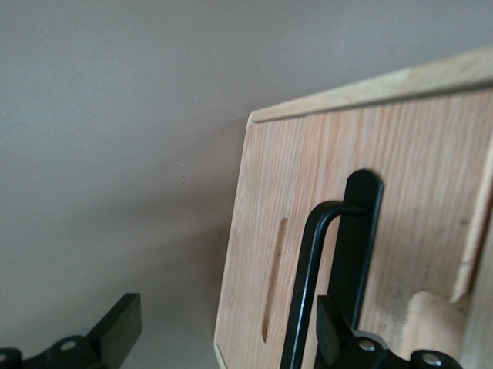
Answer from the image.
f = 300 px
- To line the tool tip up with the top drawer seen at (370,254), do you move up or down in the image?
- up
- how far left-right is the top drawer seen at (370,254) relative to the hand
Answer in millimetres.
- right 76 millimeters
